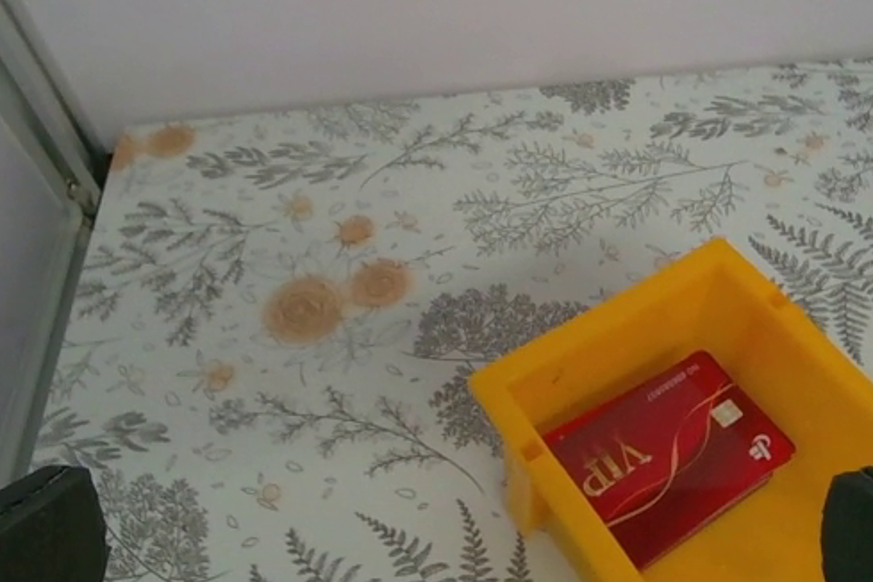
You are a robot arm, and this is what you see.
TCP lateral offset to the orange tray at (761, 322) (cm):
right: 11
approach-axis distance from fingertips to the orange tray at (761, 322) (cm):
18
